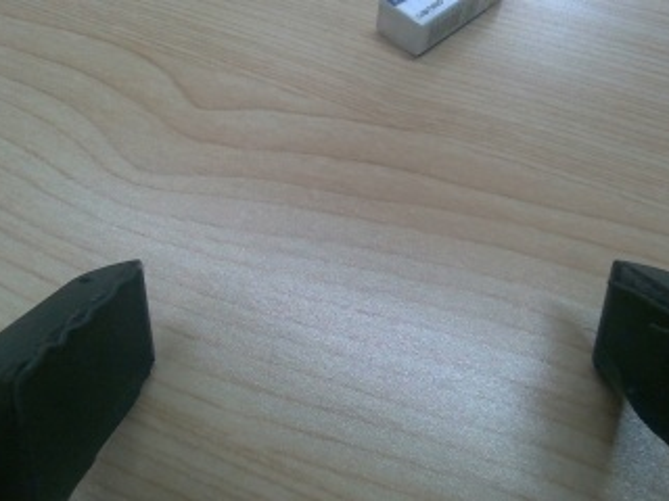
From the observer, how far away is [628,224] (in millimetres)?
111

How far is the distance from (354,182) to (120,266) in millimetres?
61

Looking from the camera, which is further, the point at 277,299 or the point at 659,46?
the point at 659,46

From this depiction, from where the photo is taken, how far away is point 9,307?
0.101m

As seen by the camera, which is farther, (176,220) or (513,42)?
(513,42)

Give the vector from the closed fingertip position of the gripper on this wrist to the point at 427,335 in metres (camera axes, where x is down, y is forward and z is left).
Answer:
(0.012, -0.014, -0.012)

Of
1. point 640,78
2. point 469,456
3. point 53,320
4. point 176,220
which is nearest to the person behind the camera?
point 53,320

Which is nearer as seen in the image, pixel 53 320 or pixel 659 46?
pixel 53 320

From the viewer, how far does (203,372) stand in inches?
3.73

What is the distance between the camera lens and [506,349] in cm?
9.7

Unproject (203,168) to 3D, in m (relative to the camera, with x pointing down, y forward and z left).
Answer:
(-0.022, 0.118, 0.034)

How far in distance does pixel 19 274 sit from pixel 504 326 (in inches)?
4.37

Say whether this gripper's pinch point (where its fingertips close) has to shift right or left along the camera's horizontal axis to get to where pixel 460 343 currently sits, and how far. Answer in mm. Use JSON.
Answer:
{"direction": "right", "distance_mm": 19}

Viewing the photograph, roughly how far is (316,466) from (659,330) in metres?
0.063

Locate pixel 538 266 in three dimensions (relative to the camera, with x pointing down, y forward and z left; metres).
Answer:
(0.004, 0.106, -0.047)

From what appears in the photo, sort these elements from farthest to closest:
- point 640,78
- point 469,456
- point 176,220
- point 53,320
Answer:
point 640,78 → point 176,220 → point 469,456 → point 53,320

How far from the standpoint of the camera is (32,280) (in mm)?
104

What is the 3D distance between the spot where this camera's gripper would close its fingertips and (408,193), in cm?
2.4

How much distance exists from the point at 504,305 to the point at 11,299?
11.1 cm

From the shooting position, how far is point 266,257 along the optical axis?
4.20 inches

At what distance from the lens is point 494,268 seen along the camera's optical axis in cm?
10.6

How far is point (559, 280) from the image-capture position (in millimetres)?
104

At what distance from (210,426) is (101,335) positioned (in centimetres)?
3.4

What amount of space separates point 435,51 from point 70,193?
0.111 m

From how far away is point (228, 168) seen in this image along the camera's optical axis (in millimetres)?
118

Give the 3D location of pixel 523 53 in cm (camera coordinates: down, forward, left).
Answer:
(-6.0, 13.7, -5.7)

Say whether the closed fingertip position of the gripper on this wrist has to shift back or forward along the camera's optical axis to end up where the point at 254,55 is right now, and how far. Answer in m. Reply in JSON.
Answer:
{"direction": "forward", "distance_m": 0.024}
